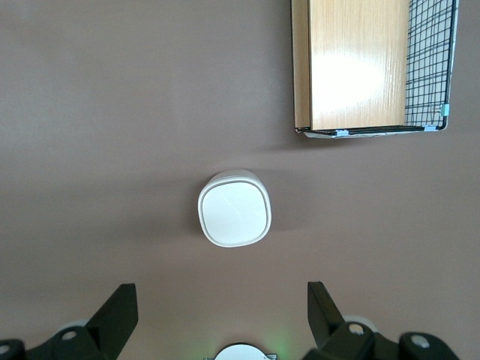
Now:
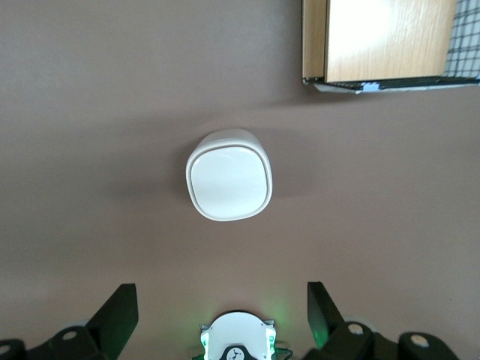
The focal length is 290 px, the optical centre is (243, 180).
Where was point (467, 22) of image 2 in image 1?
[415, 86]
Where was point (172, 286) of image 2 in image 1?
[178, 317]
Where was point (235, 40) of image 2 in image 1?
[239, 99]
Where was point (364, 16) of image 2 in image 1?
[338, 82]
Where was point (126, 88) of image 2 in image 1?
[149, 136]
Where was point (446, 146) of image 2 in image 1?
[422, 184]
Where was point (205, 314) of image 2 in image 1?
[210, 347]
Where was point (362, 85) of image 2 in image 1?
[336, 131]
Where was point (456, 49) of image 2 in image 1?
[410, 106]
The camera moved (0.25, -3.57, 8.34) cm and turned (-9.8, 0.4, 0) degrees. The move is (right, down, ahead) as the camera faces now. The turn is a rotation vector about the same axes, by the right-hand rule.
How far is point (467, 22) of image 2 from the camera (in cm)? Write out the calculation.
In image 1: (415, 86)
Lens distortion: small
Corrected for the turn = (415, 86) rotated by (9.8, -0.4, 0) degrees = (425, 28)
Parallax in x = 425 − 467 = -42 px
Pixels from centre = 425 − 243 = 182 px
Depth = (focal length × move right − pixels from centre × move ahead) ÷ parallax = (290 × 0.25 − 182 × 8.34) ÷ (-42) = (72.5 − 1517.88) ÷ (-42) = -1445.38 ÷ (-42) = 34.4 cm
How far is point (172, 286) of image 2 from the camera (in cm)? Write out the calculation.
In image 1: (178, 317)
Lens distortion: small
Corrected for the turn = (178, 317) rotated by (9.8, -0.4, 0) degrees = (180, 261)
Parallax in y = 261 − 286 = -25 px
Pixels from centre = 261 − 180 = 81 px
Depth = (focal length × move down − pixels from centre × move ahead) ÷ parallax = (290 × (-3.57) − 81 × 8.34) ÷ (-25) = (-1035.3 − 675.54) ÷ (-25) = -1710.84 ÷ (-25) = 68.4 cm
